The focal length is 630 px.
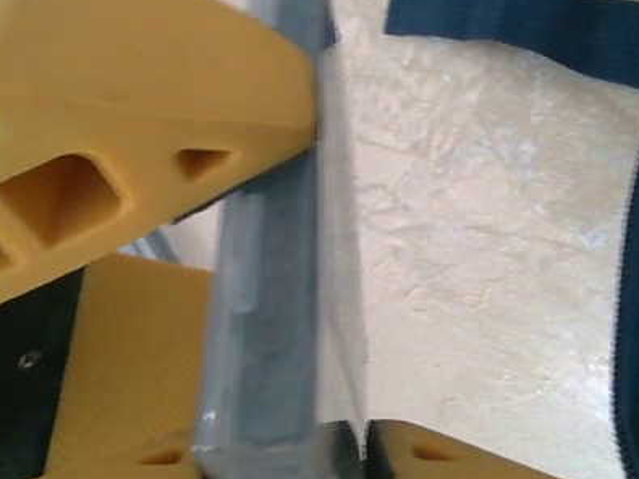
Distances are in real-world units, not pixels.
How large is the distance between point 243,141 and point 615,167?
15.9 centimetres

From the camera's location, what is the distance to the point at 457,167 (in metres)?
0.243

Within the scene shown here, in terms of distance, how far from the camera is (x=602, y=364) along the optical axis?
0.199 meters

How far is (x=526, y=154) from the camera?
0.717 ft

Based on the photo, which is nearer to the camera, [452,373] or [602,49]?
[602,49]

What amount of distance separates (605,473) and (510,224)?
0.085 metres

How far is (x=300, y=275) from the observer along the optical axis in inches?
2.73

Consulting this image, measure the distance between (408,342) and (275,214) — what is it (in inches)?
8.05

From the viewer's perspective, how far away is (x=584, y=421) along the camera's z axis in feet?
0.671

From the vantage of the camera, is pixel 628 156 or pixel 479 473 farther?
pixel 628 156

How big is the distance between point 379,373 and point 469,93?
127 millimetres

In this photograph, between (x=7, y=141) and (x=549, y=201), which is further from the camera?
(x=549, y=201)

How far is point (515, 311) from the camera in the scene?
225mm

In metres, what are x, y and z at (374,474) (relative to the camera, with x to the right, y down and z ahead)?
(0.007, 0.032, 0.087)

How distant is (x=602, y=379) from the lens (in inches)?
7.86

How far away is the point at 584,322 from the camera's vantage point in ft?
0.669

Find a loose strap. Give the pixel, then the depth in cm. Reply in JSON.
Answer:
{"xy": [524, 15], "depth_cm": 21.0}

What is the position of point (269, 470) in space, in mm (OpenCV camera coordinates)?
(-5, 24, 66)
